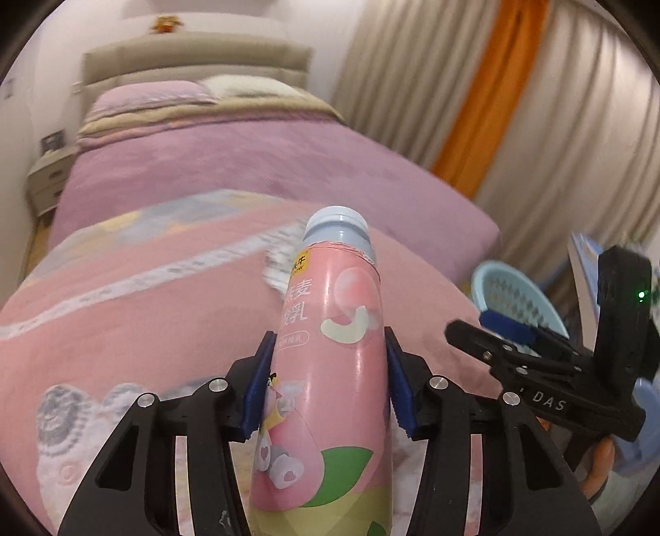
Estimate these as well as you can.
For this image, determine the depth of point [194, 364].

Approx. 14.4 centimeters

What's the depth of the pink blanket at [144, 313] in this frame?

Approx. 15.1 centimeters

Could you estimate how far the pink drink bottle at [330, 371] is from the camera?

Approx. 8.4 centimeters

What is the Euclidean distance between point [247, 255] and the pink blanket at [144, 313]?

Approx. 10.4 centimeters

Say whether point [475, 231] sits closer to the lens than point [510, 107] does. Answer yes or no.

Yes

